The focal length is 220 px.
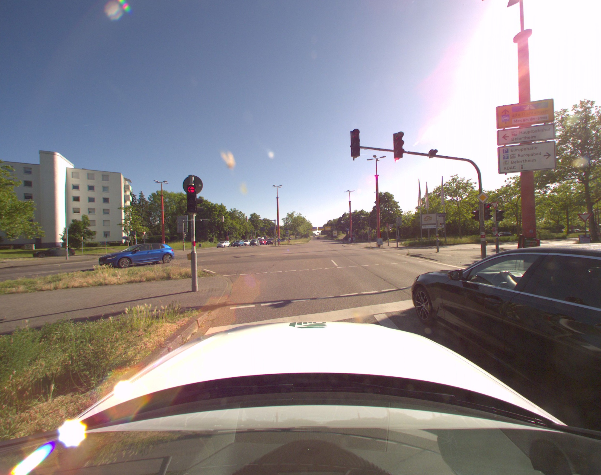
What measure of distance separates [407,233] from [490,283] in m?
69.3

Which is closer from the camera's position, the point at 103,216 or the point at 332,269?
the point at 332,269

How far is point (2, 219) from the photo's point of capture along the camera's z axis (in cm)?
3414

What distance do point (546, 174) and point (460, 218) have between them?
14818mm

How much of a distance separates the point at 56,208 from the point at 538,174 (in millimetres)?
83131

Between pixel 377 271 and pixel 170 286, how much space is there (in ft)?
27.1

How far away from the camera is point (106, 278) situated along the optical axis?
9155mm

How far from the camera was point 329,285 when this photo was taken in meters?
7.31

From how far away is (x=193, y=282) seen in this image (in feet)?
27.2

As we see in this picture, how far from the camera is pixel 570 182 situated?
26.1m

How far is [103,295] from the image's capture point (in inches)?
262

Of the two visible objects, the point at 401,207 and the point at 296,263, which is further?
the point at 401,207

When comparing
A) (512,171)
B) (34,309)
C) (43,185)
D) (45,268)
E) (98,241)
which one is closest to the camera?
(34,309)

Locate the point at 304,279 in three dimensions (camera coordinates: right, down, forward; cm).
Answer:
(1, 161, 855)

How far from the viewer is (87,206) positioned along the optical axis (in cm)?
5379

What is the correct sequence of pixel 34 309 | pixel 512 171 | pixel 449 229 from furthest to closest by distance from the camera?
1. pixel 449 229
2. pixel 512 171
3. pixel 34 309

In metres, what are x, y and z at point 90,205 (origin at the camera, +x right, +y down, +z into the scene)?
(-51.47, -7.19, 54.04)

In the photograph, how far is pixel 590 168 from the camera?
20130 millimetres

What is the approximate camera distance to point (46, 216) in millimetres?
47394

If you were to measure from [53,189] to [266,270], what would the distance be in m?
64.6

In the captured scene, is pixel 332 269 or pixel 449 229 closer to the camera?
pixel 332 269

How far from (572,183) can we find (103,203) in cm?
8608

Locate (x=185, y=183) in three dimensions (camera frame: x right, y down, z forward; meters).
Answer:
(-3.70, -1.61, 6.99)
